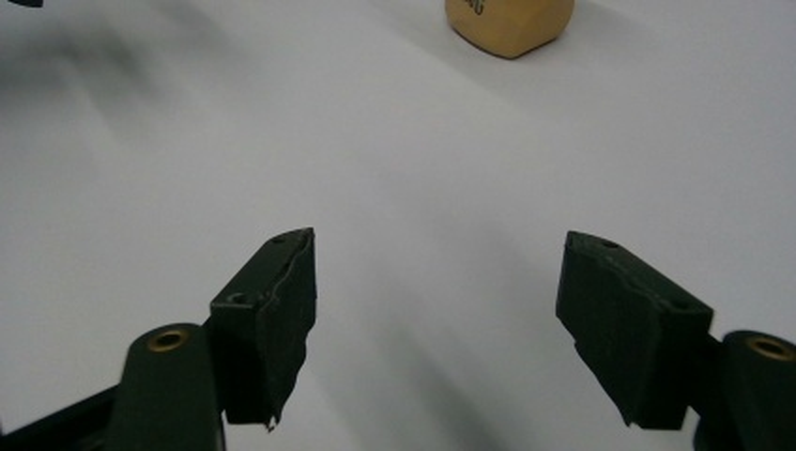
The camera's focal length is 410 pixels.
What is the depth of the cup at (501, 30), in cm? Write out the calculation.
Actual size ≈ 6.8 cm
Edge pixels: (455, 30), (562, 30)
Size in pixels = 562 − 455 = 107 px
Depth = focal length × actual size / size in pixels = 410 × 6.8 / 107 = 26.1 cm
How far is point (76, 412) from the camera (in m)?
0.058
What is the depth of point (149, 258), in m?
0.195
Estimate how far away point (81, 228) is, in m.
0.208
